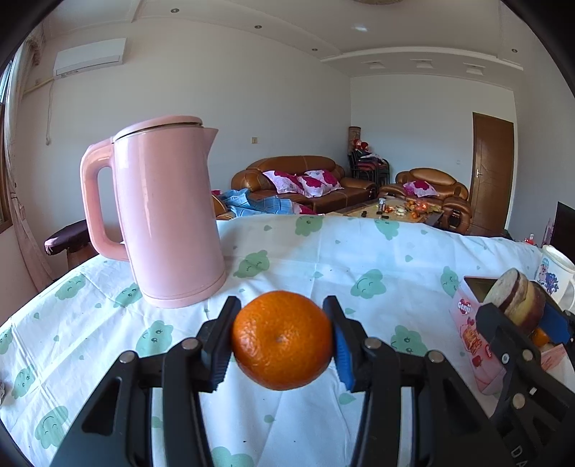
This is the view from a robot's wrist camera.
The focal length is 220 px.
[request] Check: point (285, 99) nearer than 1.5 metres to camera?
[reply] No.
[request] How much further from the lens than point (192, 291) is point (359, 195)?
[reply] 2.67 metres.
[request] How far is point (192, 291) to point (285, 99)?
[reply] 3.38 metres.
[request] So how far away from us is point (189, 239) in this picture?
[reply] 0.25 metres.
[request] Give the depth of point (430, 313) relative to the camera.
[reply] 0.22 metres.
